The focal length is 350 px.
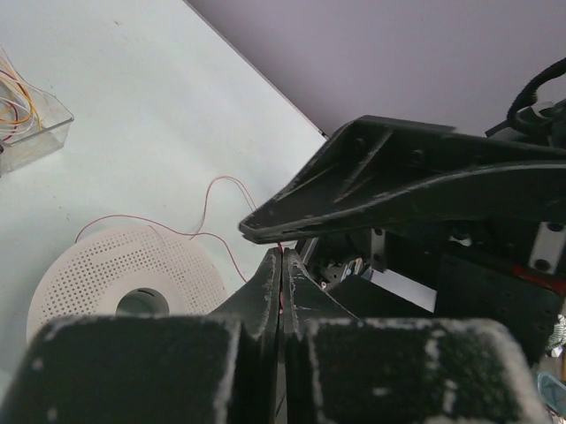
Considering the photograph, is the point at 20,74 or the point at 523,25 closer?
the point at 20,74

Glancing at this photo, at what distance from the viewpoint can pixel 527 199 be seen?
0.118 meters

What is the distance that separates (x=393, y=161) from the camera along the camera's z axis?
159 millimetres

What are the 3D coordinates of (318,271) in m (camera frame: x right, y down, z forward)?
(0.057, 0.099, 0.602)

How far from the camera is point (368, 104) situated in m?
0.760

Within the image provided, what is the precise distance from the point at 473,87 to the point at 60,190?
0.710 metres

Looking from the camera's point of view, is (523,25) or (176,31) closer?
(523,25)

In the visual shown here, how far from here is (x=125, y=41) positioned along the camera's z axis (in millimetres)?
562

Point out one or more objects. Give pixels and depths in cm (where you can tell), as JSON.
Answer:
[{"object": "white perforated spool", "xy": [133, 265], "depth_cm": 37.5}, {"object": "thin reddish cable", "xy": [225, 177]}, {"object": "worktop", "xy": [177, 107], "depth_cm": 57.4}]

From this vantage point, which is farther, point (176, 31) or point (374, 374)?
point (176, 31)

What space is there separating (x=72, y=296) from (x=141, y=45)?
44.2 cm

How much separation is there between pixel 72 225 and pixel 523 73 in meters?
0.755

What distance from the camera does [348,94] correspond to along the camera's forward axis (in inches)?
29.91

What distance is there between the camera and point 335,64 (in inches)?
28.62

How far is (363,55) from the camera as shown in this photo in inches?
27.22

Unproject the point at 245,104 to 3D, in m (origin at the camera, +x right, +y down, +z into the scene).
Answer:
(-0.079, -0.214, 0.670)

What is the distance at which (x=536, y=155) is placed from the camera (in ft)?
0.393

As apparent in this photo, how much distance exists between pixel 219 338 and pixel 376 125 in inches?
5.68
